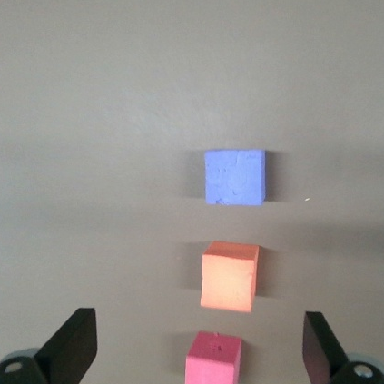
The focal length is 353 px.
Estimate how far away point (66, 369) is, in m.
0.123
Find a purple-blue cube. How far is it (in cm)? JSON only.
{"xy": [236, 179], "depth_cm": 37.2}
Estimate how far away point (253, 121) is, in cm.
41.6
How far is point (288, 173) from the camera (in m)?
0.418
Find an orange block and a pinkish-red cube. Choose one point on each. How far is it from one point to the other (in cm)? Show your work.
Orange block: pixel (230, 276), depth ≈ 37.0 cm
Pinkish-red cube: pixel (213, 378), depth ≈ 41.5 cm
Gap in the image plane ≈ 13.4 cm
Depth gap = 41.5 − 37.0 = 4.5 cm
Straight-line distance = √(gap in the image plane² + depth gap²) = √(13.4² + 4.5²) = 14.1 cm
